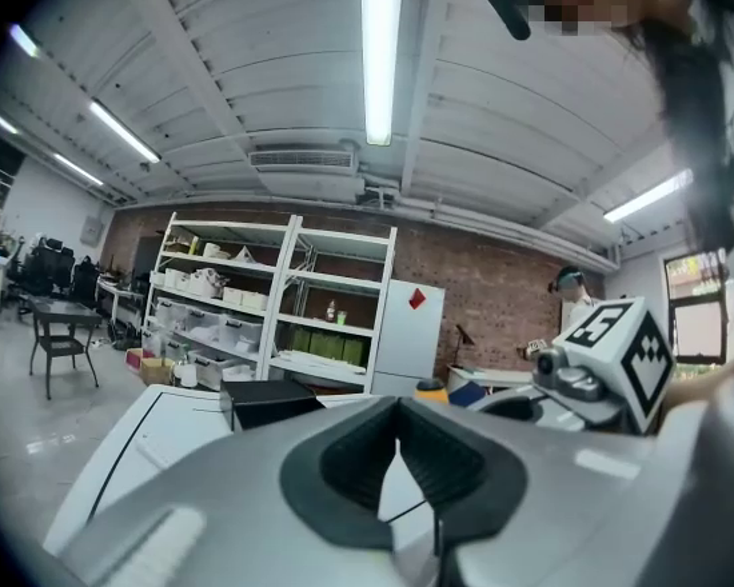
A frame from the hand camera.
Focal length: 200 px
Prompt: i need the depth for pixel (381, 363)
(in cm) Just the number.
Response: 176

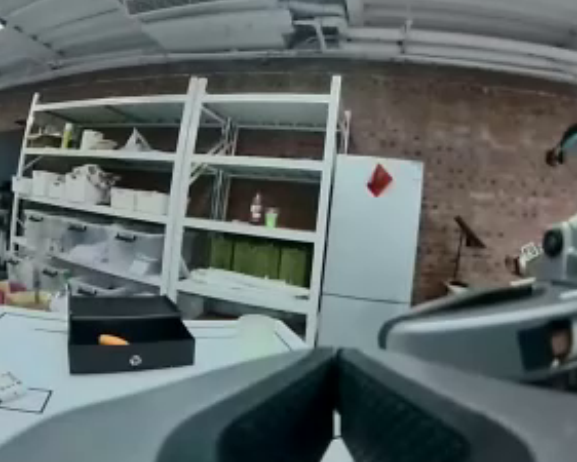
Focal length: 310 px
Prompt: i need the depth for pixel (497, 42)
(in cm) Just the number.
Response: 173

